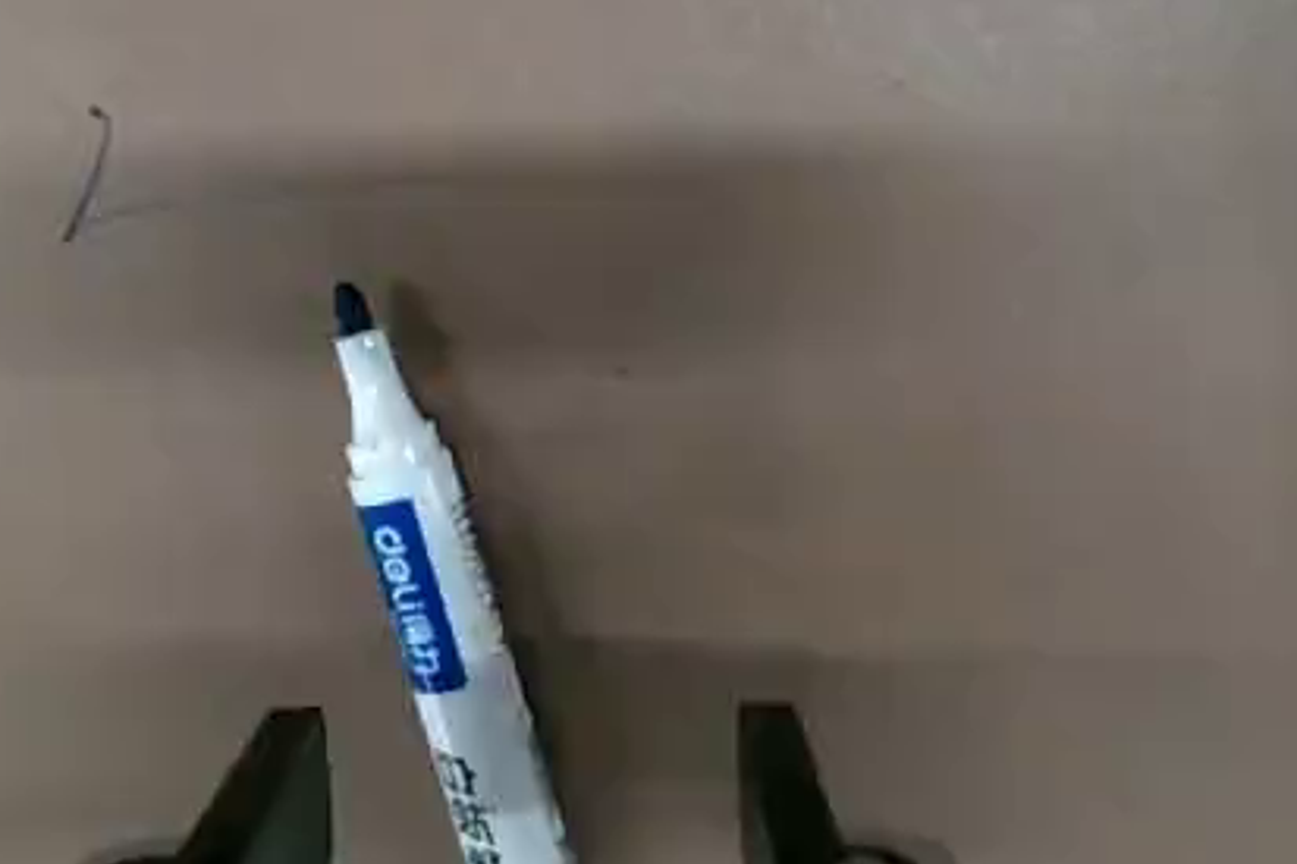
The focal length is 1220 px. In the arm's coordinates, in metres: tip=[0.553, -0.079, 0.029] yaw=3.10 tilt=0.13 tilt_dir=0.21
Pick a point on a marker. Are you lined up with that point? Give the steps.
Marker: at (472, 711)
Where the gripper would land: (572, 665)
Error right in the picture ≈ -0.012 m
Error up in the picture ≈ -0.001 m
Picture right, in the arm's axes = (cos(yaw), sin(yaw)) = (cos(3.10), sin(3.10)) = (-0.999, 0.042)
Picture up, in the arm's axes = (-sin(yaw), cos(yaw)) = (-0.042, -0.999)
Move = error right · picture right + error up · picture up = -0.012 · (-0.999, 0.042) + (-0.001) · (-0.042, -0.999) = (0.012, 0.000) m
Target = tip + move = (0.553, -0.079) + (0.012, 0.000) = (0.565, -0.079) m
Distance to move = √(0.012² + 0.000²) = 0.012 m
Lined up (within 0.02 m)? 0.012 < 0.02, so yes
